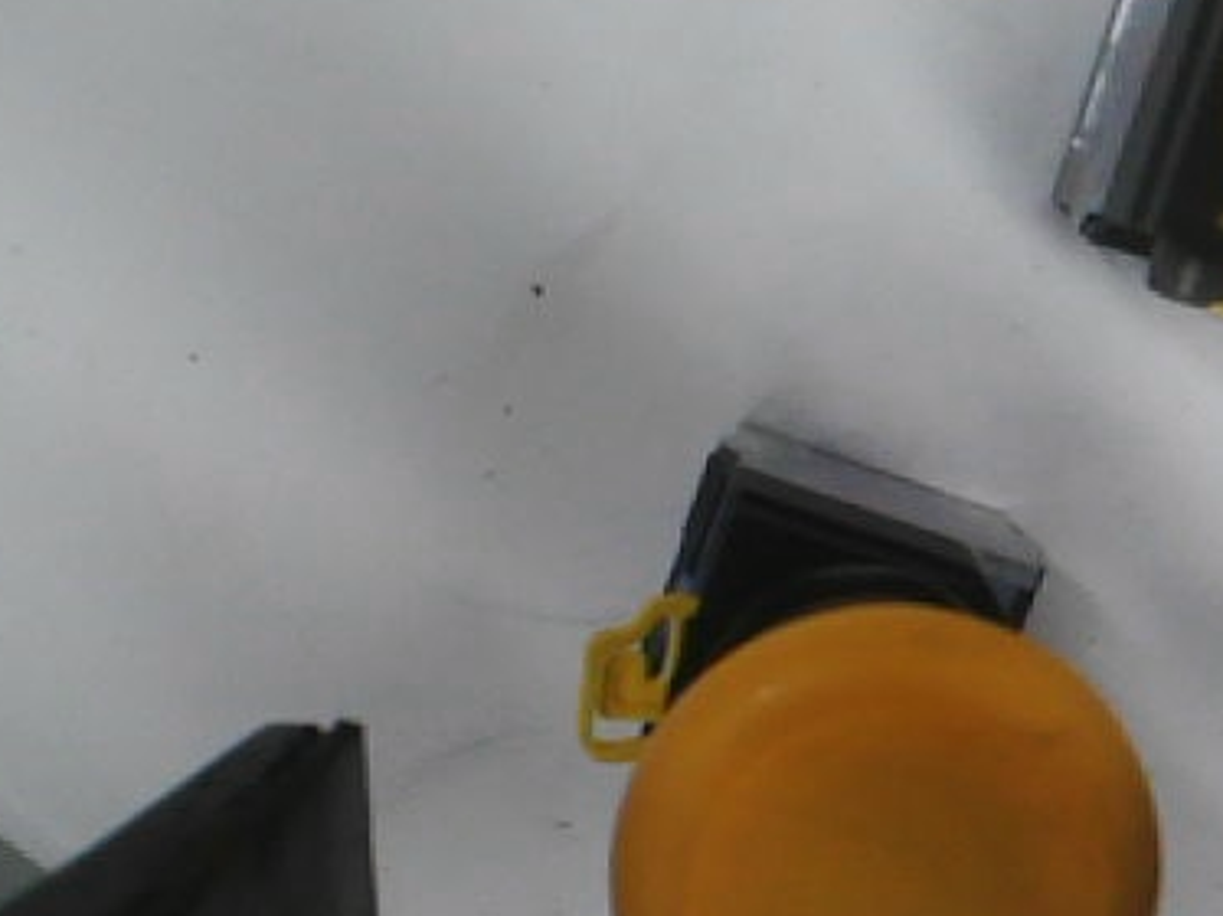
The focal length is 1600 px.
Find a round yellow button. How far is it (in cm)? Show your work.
Position in the image: (887, 839)
Edge pixels: (616, 868), (1155, 868)
Span in pixels = 1155 − 616 = 539 px
Physical span ≈ 3.7 cm
Distance from the camera = focal length × physical span / span in pixels = 1600 × 3.7 / 539 = 11.0 cm
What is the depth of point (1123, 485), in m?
0.182
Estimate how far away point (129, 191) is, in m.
0.169
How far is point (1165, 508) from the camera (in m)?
0.183
